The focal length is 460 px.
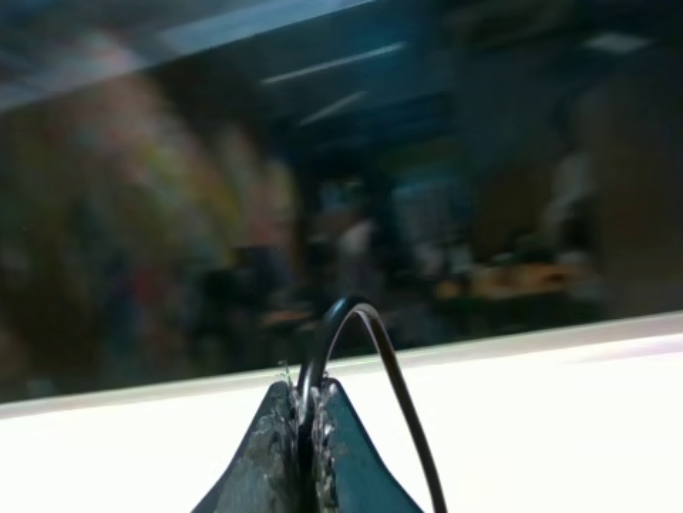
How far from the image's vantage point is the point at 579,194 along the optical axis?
3.946 ft

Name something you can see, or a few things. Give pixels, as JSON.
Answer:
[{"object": "black cable", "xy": [374, 331]}]

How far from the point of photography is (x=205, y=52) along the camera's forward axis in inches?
52.18

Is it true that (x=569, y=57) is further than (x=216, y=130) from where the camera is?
No

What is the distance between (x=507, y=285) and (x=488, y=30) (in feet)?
2.146

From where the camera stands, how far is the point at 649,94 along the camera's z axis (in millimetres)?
1170

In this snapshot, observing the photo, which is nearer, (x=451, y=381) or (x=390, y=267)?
(x=451, y=381)

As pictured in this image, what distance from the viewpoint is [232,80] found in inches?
52.19

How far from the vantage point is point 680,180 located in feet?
3.845

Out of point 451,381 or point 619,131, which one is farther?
point 619,131

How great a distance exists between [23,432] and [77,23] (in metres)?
1.291

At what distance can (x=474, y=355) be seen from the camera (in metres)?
0.607

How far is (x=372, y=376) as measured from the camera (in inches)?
24.03

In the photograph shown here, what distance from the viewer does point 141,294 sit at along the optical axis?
1.402 metres

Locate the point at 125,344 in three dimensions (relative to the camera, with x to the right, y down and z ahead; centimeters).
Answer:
(-68.6, 27.9, 140.6)

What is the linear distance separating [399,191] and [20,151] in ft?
4.010

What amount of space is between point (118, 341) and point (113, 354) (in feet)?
0.151

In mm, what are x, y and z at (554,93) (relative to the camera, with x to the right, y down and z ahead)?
(527, -407, 1200)
